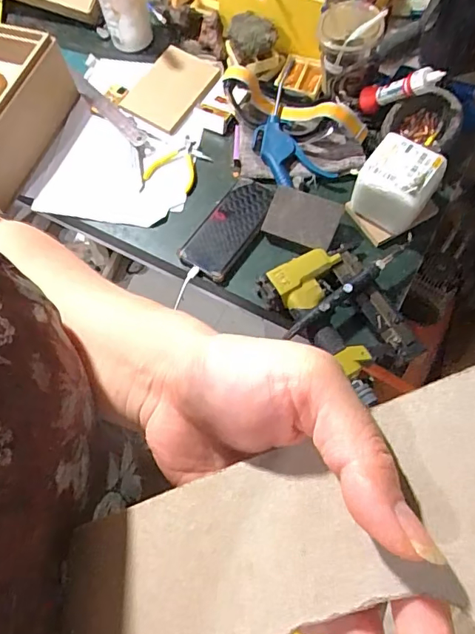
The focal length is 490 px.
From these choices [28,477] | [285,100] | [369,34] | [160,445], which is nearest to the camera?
[28,477]

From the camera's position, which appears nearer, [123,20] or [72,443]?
[72,443]

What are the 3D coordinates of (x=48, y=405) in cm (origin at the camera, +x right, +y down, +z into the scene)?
(-6.9, 3.3, 17.8)

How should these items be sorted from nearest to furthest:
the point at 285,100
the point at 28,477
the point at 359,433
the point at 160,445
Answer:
the point at 359,433 < the point at 28,477 < the point at 160,445 < the point at 285,100

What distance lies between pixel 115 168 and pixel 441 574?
768 millimetres

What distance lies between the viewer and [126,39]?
2.866 feet

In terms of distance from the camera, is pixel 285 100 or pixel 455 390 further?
pixel 285 100

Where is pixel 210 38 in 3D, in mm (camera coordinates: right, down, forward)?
(-48, -497, 875)

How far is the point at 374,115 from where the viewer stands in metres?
0.75

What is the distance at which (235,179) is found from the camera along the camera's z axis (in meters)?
0.75

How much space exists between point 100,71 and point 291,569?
938 mm

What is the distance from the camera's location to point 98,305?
0.832 ft

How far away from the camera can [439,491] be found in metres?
0.14

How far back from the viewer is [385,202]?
2.104ft

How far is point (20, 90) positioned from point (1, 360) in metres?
0.76

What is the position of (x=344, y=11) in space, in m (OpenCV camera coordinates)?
(0.147, -0.421, 0.677)

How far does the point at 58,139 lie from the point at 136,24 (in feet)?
0.79

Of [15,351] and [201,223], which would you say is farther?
[201,223]

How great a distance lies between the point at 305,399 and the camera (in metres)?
0.15

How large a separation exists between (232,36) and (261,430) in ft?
2.66

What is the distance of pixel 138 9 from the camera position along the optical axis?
34.29 inches

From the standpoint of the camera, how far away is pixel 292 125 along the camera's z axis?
2.442ft

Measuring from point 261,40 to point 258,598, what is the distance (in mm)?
821
